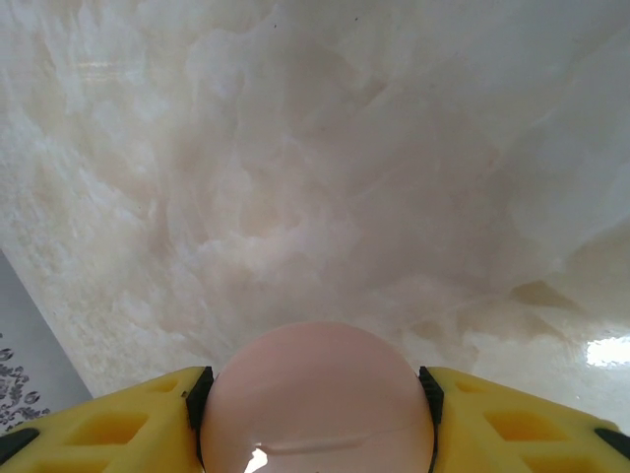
1. I want to know how far the round pale pink charging case near (317, 404) is from the camera. (in cm) Just the number.
7.2
2. I want to know how far the point at (208, 450) is from the camera. (in cm) Just the number.
7.5
3. I want to know how far the point at (91, 98) is from the camera. (in cm) Just the number.
19.4
4. I want to know how far the point at (119, 410) is from the camera. (in cm) Just the number.
7.0
